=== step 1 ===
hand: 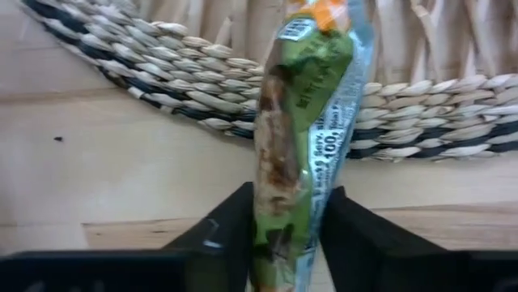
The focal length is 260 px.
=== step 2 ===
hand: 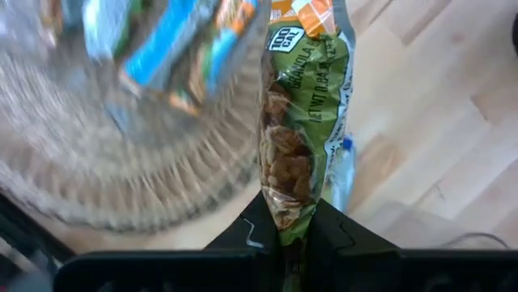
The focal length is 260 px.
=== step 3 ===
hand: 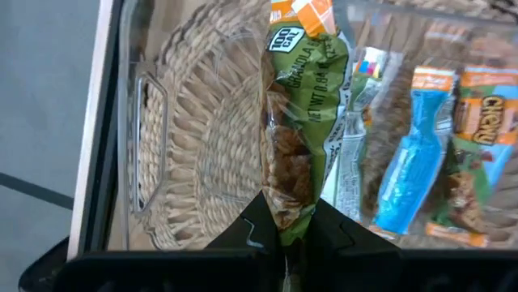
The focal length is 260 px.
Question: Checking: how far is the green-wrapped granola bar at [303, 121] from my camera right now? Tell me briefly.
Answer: About 0.070 meters.

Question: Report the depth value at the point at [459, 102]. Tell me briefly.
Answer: About 0.187 meters.

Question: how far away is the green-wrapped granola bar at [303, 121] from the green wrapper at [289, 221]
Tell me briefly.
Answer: About 0.028 meters.

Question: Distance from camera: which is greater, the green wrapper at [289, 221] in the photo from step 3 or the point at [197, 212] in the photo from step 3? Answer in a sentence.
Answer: The point at [197, 212] in the photo from step 3 is the more distant one.

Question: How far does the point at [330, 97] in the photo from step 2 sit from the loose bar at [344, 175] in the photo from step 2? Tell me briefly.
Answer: Close to 0.212 meters.

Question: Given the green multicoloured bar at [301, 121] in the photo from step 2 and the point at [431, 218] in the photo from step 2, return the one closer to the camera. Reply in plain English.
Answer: The green multicoloured bar at [301, 121] in the photo from step 2, it seems.

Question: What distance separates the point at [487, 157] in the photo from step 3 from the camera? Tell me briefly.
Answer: 0.183 meters, roughly.

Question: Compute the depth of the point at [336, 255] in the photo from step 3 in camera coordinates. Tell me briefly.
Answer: Looks like 0.056 meters.

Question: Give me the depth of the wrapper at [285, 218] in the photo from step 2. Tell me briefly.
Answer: 0.074 meters, roughly.

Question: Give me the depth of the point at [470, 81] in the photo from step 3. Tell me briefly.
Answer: Somewhere near 0.185 meters.

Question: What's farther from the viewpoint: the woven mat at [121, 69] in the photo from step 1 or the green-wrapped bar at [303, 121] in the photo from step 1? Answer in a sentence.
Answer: The woven mat is further away.

